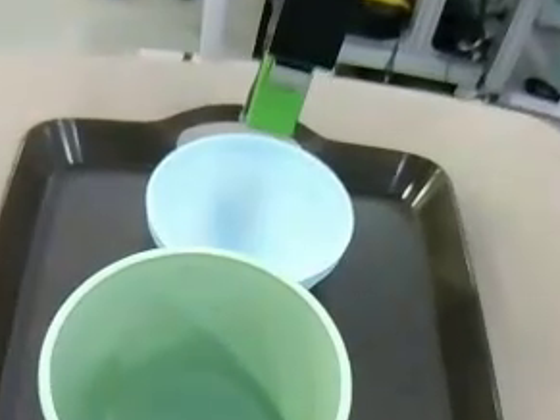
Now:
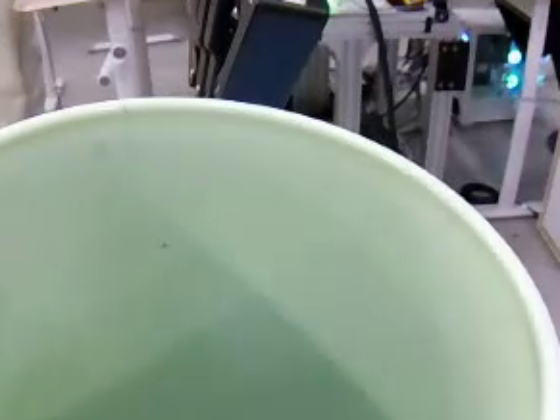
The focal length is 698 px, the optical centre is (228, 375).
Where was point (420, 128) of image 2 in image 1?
[506, 11]
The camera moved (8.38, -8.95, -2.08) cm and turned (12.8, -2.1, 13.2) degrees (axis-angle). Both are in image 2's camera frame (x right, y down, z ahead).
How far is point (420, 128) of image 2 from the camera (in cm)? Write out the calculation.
Same point in image 1: (506, 11)
Lens distortion: too large to triangulate
Depth ≈ 194.6 cm
